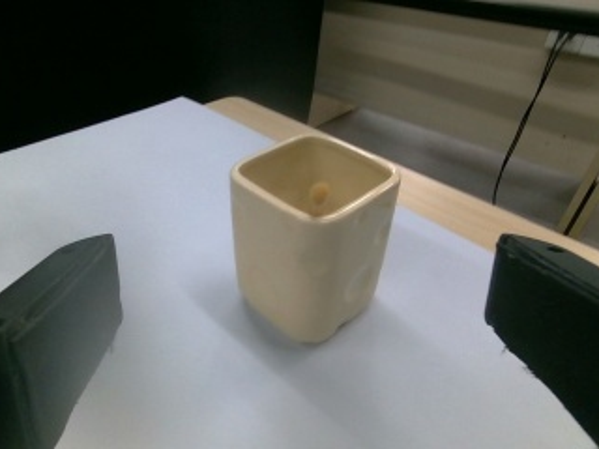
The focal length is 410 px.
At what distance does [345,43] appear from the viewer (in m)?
1.57

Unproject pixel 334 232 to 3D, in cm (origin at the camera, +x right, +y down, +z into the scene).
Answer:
(1.7, 0.4, 21.3)

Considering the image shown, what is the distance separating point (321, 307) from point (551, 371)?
0.17 m

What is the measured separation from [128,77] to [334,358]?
2.787 feet

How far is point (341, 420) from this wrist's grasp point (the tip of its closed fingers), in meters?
0.17

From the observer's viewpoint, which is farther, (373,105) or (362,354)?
(373,105)

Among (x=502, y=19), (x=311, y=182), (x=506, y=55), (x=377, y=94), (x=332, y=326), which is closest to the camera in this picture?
(x=332, y=326)

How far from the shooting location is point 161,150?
1.576ft

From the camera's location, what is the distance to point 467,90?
53.95 inches

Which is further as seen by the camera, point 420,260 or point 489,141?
point 489,141

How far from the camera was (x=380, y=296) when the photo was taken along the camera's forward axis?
315 millimetres

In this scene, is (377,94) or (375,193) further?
(377,94)

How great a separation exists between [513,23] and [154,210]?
86.8 centimetres

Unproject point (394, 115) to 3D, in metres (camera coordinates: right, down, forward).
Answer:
(0.357, -0.418, 1.581)

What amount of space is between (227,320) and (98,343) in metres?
0.22

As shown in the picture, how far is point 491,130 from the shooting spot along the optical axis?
4.531ft

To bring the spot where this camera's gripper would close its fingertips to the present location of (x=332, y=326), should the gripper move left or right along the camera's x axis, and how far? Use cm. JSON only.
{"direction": "right", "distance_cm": 2.1}

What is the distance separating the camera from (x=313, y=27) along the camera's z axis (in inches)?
49.60

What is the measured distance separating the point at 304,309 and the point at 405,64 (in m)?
1.41

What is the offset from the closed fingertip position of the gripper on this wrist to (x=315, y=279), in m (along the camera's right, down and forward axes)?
(0.009, 0.025, 0.119)

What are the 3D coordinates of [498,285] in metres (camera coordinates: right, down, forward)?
(0.042, 0.013, 0.090)

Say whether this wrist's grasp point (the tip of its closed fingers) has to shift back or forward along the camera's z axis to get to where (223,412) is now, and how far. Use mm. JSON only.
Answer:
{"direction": "forward", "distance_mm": 124}

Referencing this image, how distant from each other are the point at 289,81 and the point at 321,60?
465 mm

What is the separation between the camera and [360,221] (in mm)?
224

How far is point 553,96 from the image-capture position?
4.052 feet

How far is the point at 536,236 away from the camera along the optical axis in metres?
0.41

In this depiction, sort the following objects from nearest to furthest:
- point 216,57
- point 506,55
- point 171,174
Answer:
point 171,174, point 216,57, point 506,55
